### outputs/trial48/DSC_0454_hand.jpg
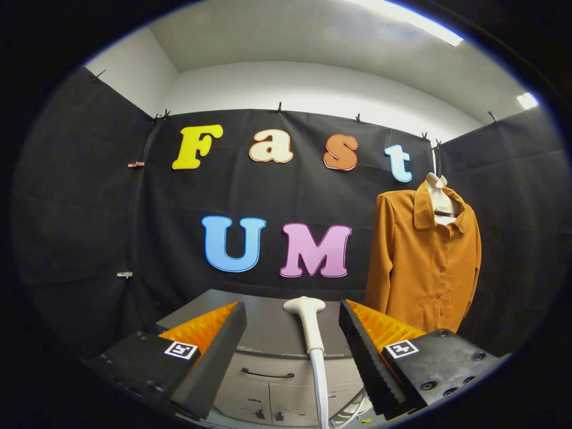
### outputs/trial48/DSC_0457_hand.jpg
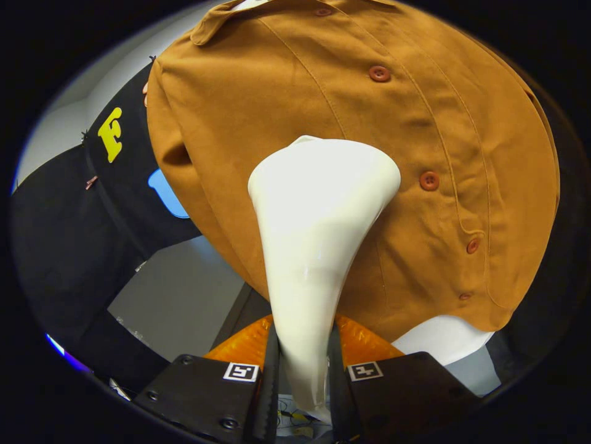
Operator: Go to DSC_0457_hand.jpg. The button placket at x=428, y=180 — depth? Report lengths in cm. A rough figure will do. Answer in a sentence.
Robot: The camera is separated from the button placket at x=428, y=180 by 12 cm.
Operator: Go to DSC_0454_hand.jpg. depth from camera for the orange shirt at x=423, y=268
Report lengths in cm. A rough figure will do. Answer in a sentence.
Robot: The estimated depth of the orange shirt at x=423, y=268 from the camera is 42 cm.
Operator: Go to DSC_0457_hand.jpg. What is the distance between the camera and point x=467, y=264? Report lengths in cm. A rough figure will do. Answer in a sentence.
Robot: In camera coordinates, point x=467, y=264 has a depth of 13 cm.
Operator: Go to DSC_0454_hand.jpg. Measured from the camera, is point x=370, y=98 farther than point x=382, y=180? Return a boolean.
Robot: True
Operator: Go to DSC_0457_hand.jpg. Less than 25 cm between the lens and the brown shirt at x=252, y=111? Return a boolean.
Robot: True
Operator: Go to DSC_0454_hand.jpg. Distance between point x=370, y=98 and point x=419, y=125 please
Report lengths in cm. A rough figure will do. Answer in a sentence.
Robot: The straight-line distance between point x=370, y=98 and point x=419, y=125 is 49 cm.
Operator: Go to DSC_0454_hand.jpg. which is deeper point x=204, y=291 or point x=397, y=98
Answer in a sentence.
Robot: Comparing point x=397, y=98 and point x=204, y=291, the more distant object is point x=397, y=98.
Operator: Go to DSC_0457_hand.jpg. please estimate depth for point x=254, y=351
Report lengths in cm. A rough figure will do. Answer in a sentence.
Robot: Point x=254, y=351 has a depth from the camera of 8 cm.
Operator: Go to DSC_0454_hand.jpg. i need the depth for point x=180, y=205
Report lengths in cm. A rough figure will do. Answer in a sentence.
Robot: Seen from the camera, point x=180, y=205 lies at a depth of 94 cm.
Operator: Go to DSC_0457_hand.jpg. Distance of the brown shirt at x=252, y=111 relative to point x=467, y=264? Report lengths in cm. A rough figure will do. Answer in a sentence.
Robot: The straight-line distance between point x=467, y=264 and the brown shirt at x=252, y=111 is 25 cm.
